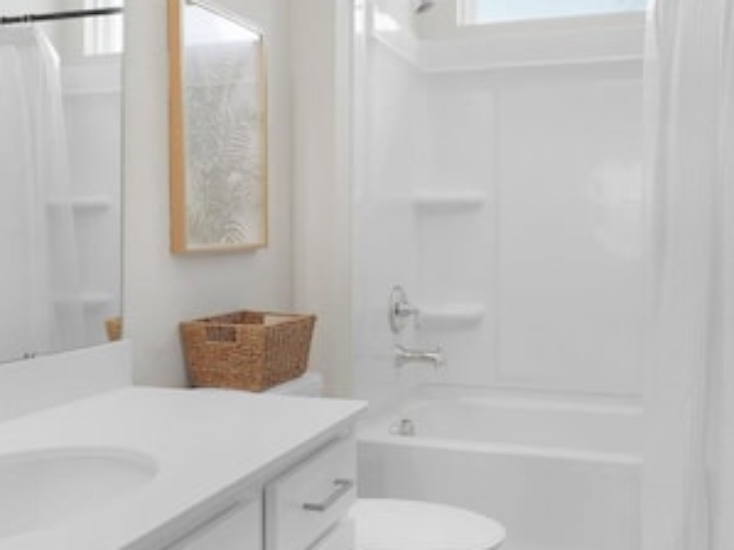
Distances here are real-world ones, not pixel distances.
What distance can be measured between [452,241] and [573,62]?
2.90 feet

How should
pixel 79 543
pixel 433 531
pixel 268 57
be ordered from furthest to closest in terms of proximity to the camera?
pixel 268 57 → pixel 433 531 → pixel 79 543

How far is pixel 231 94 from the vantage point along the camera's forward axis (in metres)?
2.22

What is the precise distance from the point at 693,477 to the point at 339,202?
135 centimetres

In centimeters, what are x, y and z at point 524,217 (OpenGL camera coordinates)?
(66, 24, -332)

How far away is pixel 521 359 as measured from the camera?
131 inches

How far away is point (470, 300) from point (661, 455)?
125cm

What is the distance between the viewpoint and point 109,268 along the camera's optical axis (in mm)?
1777

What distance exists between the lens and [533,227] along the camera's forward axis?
130 inches

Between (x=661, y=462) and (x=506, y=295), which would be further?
(x=506, y=295)

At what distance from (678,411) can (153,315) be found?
1454 mm

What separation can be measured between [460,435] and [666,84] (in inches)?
63.5

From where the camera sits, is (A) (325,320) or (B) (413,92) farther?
(B) (413,92)

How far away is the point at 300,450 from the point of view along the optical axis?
1.26 meters

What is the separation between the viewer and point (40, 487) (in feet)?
4.19

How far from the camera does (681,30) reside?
2270mm

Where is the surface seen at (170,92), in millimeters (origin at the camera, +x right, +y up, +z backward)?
(-471, 445, -1963)

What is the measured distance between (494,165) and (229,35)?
1482mm

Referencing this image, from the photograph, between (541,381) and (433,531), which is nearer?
(433,531)

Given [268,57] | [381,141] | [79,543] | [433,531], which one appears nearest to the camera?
[79,543]

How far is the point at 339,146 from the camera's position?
264 cm

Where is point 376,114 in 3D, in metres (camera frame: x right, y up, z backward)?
(0.04, 0.59, -2.93)

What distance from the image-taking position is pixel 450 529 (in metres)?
1.98
